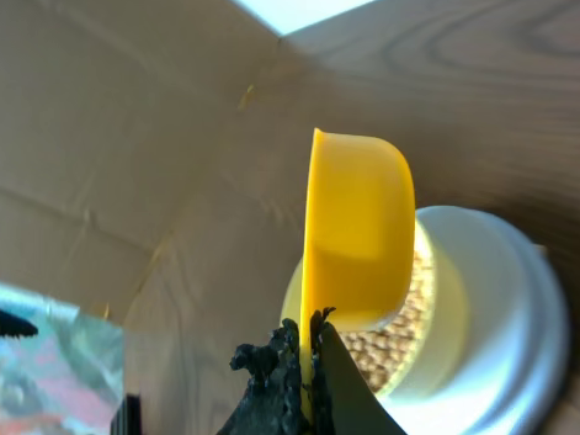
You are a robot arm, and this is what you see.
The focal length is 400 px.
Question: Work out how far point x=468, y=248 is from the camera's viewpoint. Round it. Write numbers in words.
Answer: Twenty-two centimetres

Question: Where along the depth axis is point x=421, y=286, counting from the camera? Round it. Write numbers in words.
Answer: Eighteen centimetres

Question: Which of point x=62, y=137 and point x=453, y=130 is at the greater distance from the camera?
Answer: Point x=62, y=137

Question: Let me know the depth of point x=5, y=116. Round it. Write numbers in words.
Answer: Eighty centimetres

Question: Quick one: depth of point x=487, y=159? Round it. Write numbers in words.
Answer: Twenty-nine centimetres

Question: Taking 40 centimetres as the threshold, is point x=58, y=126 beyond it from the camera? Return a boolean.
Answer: True

